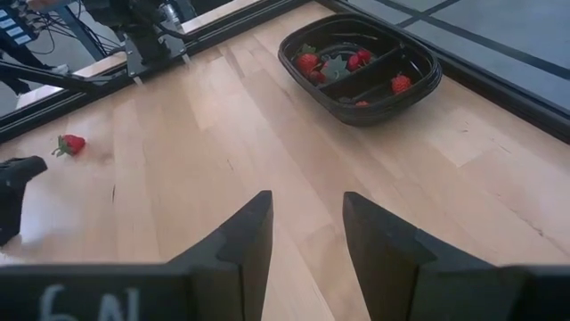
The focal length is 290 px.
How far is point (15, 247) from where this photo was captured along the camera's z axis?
0.380 meters

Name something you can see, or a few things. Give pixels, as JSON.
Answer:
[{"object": "tupperware", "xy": [362, 66]}]

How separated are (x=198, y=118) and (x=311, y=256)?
29.9 cm

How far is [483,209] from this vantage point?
26.5cm

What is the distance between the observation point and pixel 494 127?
320 millimetres

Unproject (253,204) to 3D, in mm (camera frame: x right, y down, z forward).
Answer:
(-10, 13, 90)

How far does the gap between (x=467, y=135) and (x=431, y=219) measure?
0.118m

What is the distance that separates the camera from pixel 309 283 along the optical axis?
260 mm

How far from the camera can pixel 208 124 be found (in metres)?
0.450

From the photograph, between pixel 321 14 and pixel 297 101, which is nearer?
pixel 297 101

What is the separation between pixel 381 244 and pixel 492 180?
0.885 feet

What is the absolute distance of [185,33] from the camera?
64.4cm

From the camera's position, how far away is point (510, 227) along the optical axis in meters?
0.248

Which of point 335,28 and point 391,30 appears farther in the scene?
point 335,28

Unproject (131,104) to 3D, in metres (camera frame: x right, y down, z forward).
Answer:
(-0.295, -0.108, 0.551)

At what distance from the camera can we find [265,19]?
0.632m

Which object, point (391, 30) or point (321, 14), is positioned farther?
point (321, 14)

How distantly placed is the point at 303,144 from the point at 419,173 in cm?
14.1
